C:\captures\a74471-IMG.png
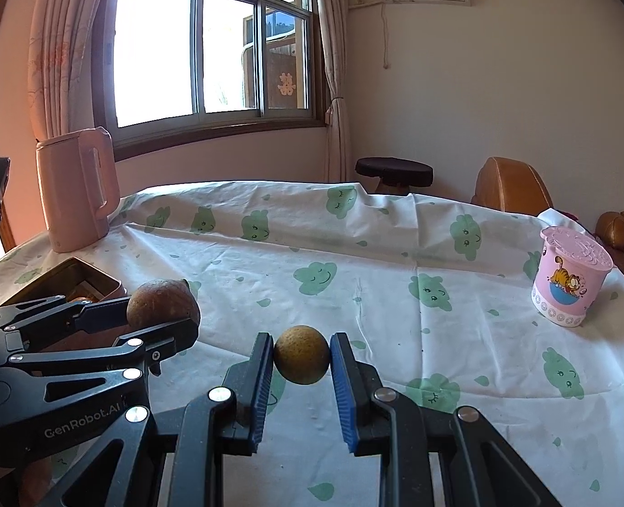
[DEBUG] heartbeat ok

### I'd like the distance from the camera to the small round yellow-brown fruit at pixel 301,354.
10.8 cm

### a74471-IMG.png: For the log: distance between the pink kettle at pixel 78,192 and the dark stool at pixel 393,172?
184.7 cm

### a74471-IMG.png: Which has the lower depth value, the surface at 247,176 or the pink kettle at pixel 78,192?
The pink kettle at pixel 78,192

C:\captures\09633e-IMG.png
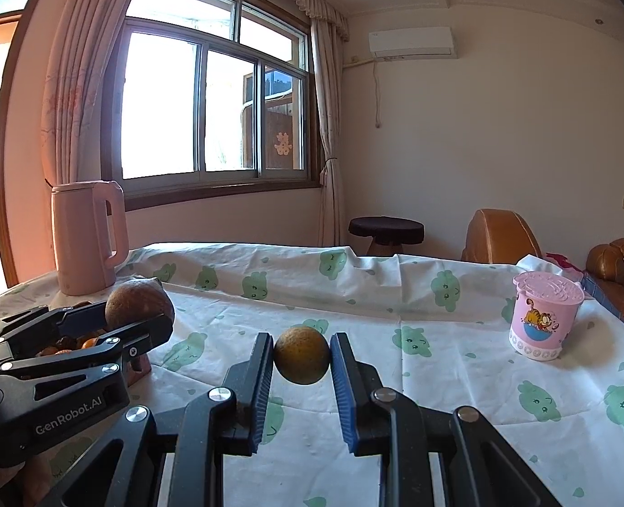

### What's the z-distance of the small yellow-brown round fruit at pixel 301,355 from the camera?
10.9 cm

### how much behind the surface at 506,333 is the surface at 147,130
86.4 cm

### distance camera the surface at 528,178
172.1 cm

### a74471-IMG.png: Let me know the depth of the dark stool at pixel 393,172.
184.8 cm

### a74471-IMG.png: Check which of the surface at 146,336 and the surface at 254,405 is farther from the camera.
The surface at 146,336

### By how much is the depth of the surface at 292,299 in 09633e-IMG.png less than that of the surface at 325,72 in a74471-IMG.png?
153.6 cm

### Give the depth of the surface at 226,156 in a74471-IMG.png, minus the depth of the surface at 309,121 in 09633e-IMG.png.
-76.9 cm

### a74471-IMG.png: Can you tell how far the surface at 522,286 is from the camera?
27.6 cm

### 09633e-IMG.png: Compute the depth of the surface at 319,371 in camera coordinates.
11.0 cm

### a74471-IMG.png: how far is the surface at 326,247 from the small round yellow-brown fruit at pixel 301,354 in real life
25.0 cm

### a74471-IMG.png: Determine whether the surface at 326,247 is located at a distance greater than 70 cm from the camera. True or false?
False

